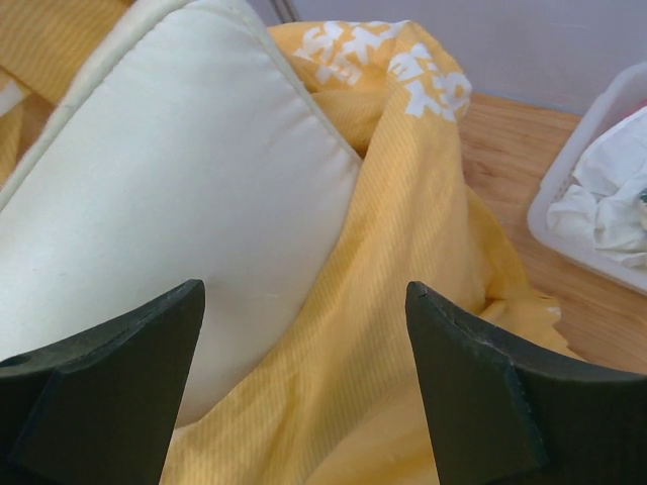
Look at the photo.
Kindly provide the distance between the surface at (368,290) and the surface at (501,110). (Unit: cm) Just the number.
57.2
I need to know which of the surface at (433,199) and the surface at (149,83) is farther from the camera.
surface at (433,199)
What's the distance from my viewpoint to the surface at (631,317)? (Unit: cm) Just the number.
43.3
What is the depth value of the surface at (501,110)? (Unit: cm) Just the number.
61.9
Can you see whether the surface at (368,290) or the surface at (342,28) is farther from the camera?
surface at (342,28)
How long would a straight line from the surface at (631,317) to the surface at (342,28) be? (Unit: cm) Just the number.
45.0
